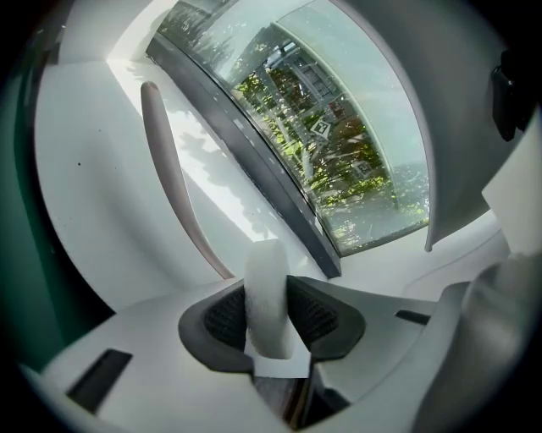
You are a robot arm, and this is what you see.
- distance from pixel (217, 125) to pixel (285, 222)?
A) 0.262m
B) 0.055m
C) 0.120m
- A)
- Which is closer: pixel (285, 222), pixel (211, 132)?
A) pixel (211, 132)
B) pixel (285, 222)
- A)
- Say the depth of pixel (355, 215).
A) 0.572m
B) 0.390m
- B)
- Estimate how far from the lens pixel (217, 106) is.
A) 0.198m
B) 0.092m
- A)
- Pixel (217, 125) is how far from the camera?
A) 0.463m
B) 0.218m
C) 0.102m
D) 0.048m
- B)
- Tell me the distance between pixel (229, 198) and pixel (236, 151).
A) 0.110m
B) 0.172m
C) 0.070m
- A)
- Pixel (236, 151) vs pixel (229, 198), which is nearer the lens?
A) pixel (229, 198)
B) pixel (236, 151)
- A)
